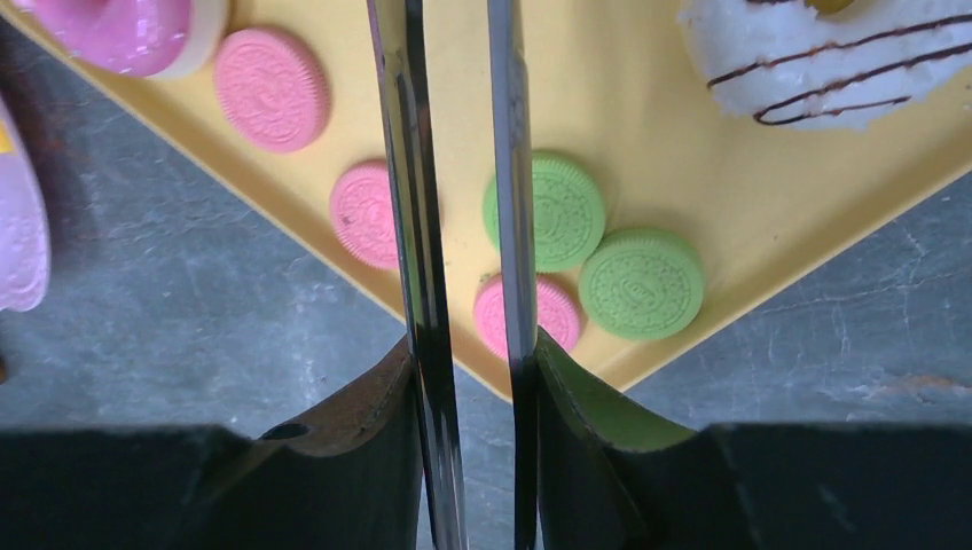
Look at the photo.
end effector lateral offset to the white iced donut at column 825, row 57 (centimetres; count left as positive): -8.1
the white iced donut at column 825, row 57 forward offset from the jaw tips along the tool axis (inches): 1.1
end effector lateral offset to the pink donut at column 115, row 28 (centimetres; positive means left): 11.5
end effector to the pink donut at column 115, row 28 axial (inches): 3.2
